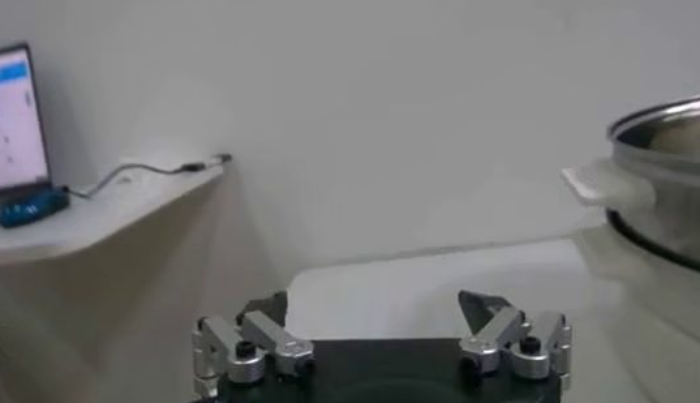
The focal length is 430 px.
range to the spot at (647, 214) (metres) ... 0.31
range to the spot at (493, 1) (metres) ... 0.60
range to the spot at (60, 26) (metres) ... 0.73
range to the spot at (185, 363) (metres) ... 0.89
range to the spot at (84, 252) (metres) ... 0.85
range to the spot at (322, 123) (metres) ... 0.70
